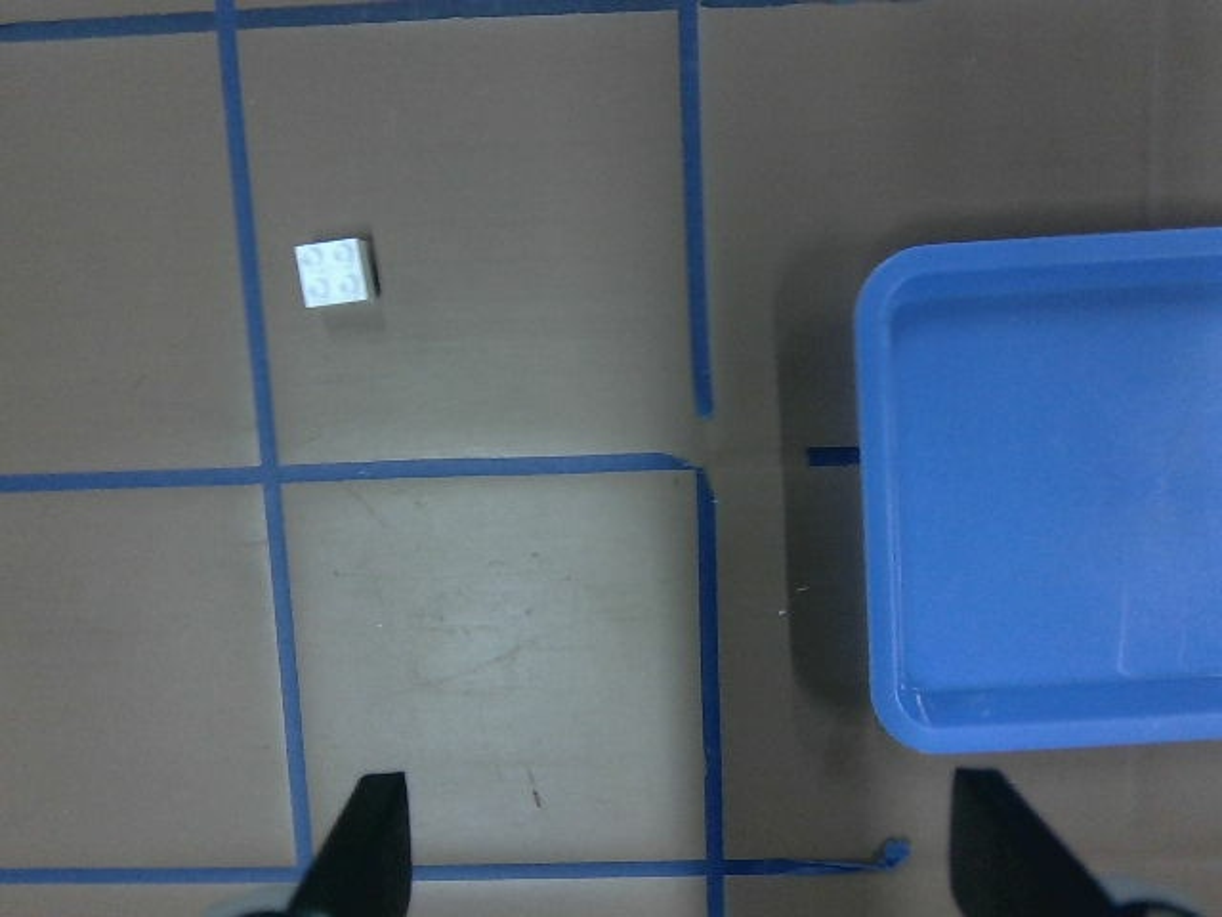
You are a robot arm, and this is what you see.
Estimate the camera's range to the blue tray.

47.4 cm.

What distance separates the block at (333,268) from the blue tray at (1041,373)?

38.1 cm.

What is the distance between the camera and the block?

46.8 cm.

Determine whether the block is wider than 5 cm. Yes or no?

No.

